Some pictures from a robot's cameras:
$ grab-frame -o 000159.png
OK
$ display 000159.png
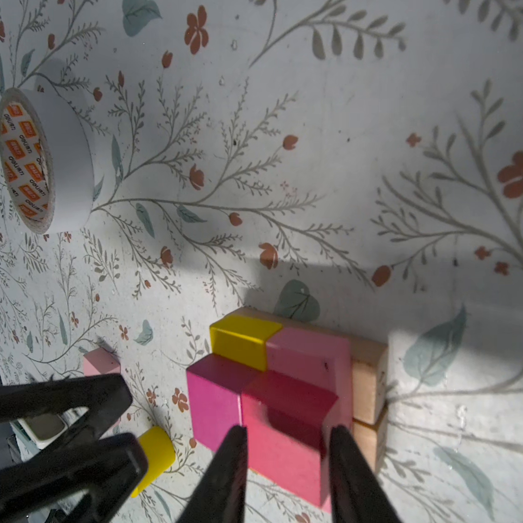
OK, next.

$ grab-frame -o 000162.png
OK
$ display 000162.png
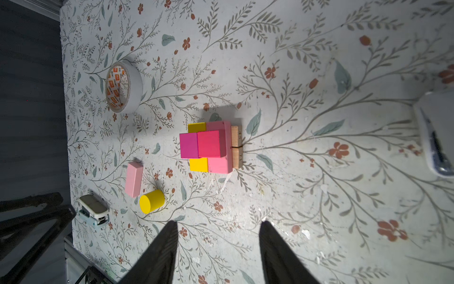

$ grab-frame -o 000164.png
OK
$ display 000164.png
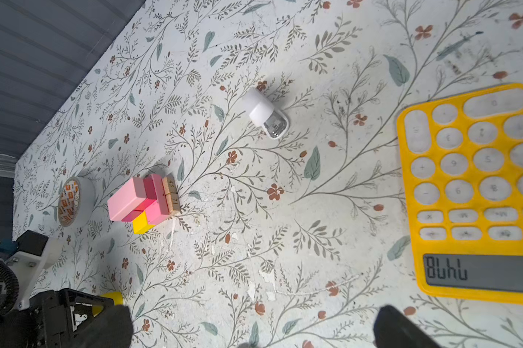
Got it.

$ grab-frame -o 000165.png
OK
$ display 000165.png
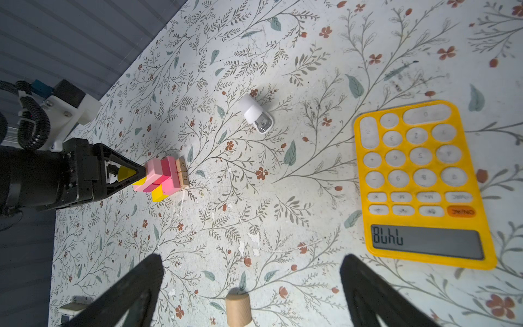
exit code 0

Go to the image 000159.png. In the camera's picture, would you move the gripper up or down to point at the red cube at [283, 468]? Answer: down
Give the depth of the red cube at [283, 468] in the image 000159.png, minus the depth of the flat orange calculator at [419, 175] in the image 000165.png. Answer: -71 millimetres
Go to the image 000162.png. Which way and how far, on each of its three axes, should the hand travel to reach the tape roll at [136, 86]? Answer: 150 millimetres left, 36 millimetres up, 245 millimetres forward
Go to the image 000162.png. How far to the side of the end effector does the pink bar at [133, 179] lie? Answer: 162 millimetres left
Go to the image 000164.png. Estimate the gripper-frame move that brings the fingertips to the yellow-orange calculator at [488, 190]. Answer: 165 millimetres right, 2 millimetres up, 87 millimetres forward
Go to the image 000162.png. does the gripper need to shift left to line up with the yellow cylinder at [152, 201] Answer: yes
